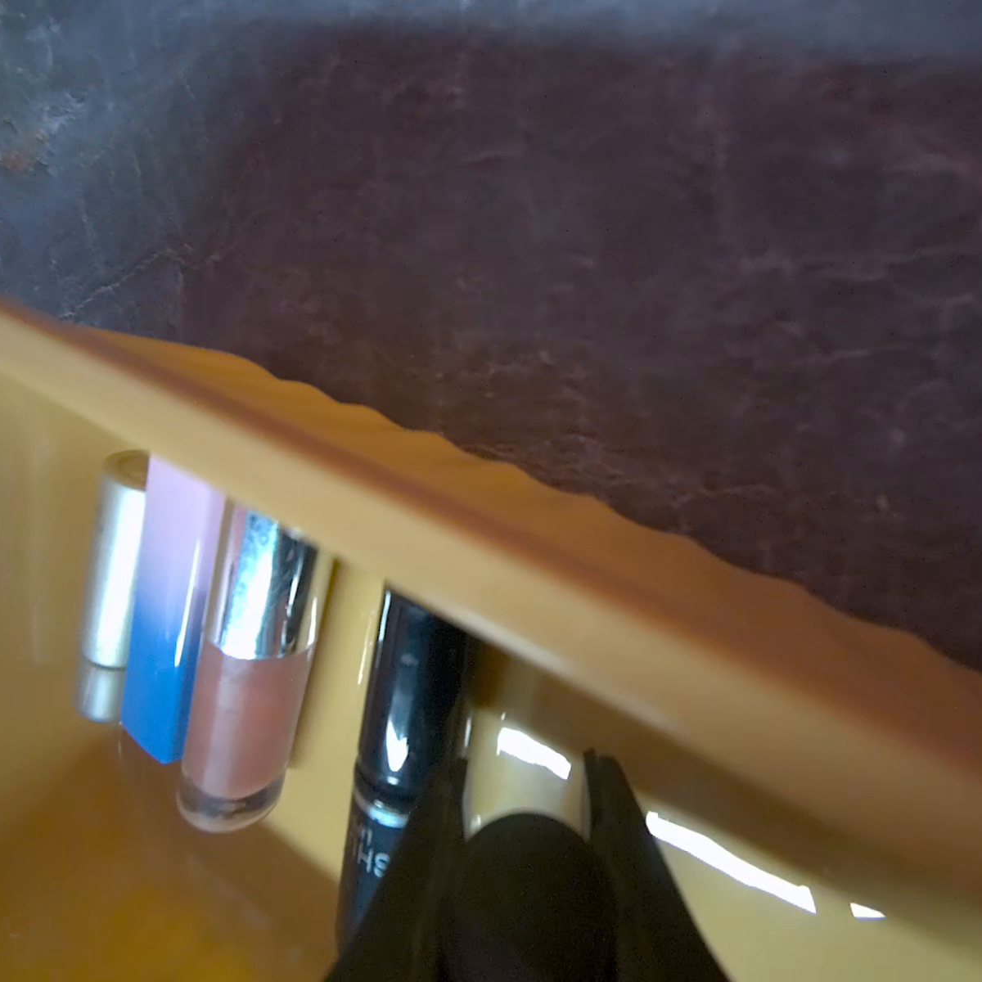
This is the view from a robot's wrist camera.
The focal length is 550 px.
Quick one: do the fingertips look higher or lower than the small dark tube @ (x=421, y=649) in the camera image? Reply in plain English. The fingertips are lower in the camera image.
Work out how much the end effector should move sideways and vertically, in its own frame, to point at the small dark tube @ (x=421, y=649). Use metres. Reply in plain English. To center the small dark tube @ (x=421, y=649) on the tool axis, the gripper moves 0.018 metres to the left and 0.020 metres up.
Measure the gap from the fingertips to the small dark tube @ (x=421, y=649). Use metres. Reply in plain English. The separation between the fingertips and the small dark tube @ (x=421, y=649) measures 0.029 metres.
